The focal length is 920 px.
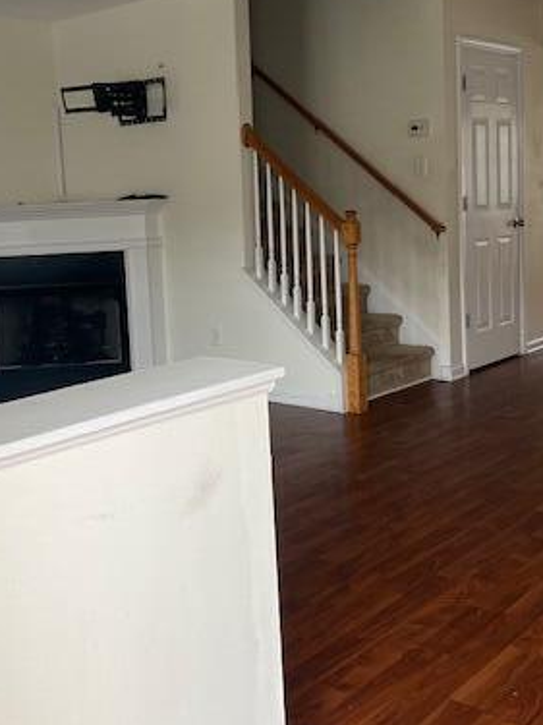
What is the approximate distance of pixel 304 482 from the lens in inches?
158

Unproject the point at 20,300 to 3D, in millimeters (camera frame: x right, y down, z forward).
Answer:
(-1653, -408, 5954)

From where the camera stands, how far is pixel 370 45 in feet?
19.0

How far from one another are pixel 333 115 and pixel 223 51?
1093 mm

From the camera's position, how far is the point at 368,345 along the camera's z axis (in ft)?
19.0

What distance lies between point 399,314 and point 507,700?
393cm

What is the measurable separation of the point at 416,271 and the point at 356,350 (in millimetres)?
1057

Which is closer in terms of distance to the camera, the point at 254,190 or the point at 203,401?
the point at 203,401

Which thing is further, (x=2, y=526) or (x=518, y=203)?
(x=518, y=203)

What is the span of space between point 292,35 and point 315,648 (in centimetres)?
468

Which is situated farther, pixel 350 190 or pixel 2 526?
pixel 350 190

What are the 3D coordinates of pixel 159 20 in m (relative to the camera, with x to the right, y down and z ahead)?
(-0.70, -2.13, 5.52)

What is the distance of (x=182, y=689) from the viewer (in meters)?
1.72

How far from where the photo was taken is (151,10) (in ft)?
18.2

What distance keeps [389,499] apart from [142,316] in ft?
8.69

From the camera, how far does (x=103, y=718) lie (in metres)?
1.58

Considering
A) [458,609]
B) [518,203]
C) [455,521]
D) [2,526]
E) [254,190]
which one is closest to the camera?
[2,526]

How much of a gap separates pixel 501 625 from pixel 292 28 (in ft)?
15.2

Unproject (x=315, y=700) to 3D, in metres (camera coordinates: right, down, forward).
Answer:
(0.11, 0.83, 2.34)

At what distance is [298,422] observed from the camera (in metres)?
4.99

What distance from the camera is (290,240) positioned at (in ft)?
19.9

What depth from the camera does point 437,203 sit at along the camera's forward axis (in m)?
5.70

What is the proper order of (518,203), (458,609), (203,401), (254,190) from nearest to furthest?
1. (203,401)
2. (458,609)
3. (254,190)
4. (518,203)
